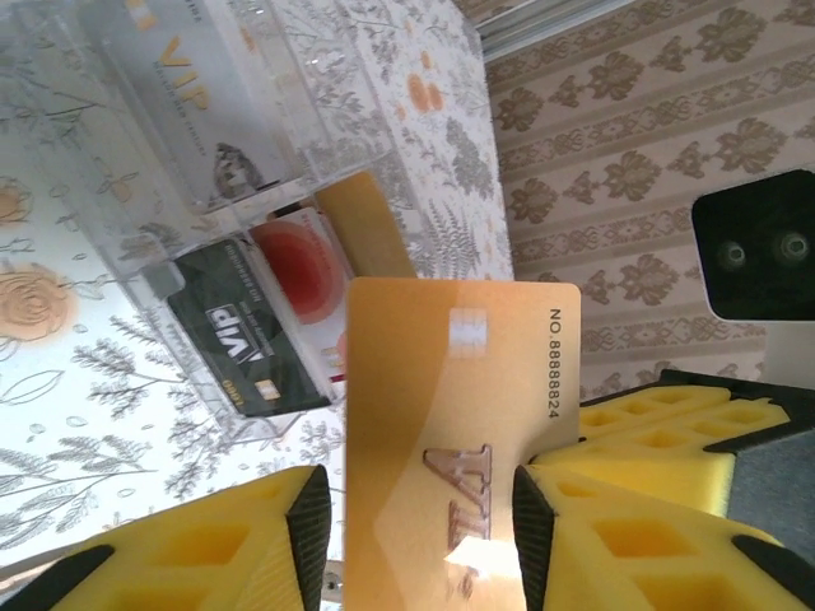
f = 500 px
**Sharing only one half of the picture, left or right, which half would mostly show the dark card at column 236, row 344?**
left

**Which side edge of the image is the dark card at column 236, row 344 not close to, left or right?**
right

